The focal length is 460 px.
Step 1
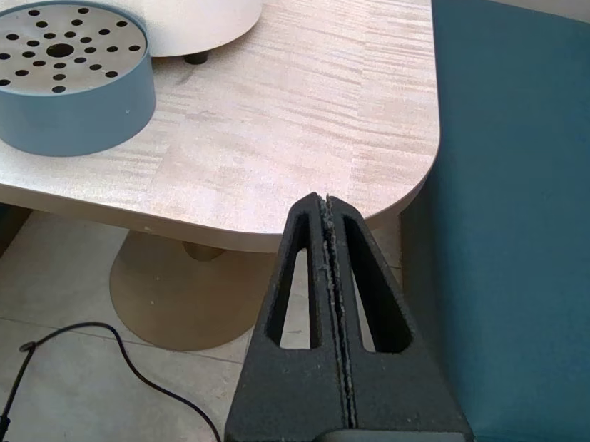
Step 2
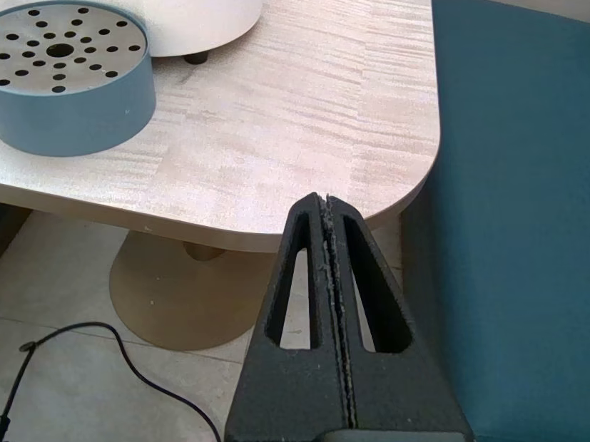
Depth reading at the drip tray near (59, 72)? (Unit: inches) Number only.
11.3
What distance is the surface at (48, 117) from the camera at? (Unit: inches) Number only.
10.8
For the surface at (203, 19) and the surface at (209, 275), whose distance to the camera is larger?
surface at (209, 275)
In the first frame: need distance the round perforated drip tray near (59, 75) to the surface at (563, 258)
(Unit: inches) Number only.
27.5
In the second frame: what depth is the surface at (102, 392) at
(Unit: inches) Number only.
34.4
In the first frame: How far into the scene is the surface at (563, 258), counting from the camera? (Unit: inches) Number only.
27.2
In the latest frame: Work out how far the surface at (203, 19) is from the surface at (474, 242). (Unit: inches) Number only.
20.2
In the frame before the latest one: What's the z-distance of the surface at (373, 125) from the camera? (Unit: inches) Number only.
14.5
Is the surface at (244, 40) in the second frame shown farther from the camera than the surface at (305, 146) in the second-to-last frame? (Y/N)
Y
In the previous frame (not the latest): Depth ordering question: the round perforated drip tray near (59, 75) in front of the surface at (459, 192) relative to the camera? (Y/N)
Y
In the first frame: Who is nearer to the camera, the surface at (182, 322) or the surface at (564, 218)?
surface at (564, 218)
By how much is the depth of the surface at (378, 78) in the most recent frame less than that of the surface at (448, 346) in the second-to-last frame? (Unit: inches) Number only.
7.9
